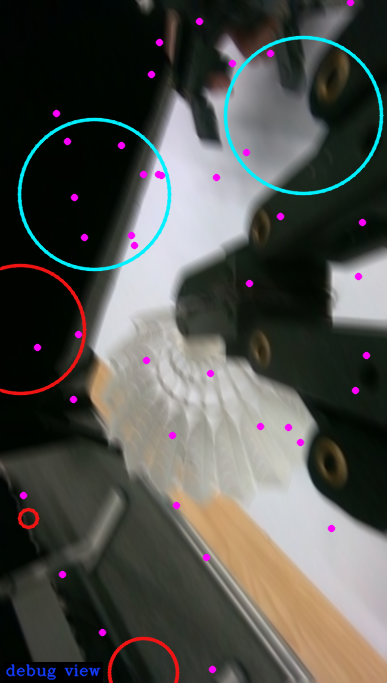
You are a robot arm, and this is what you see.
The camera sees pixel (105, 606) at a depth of 5.4 feet.
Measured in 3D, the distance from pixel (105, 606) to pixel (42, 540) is 2.1 feet.
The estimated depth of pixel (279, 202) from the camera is 0.2 feet.
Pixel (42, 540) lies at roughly 6.7 feet from the camera.
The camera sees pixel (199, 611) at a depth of 4.2 feet.
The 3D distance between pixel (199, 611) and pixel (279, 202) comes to 5.1 feet.
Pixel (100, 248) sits 4.8 feet from the camera.
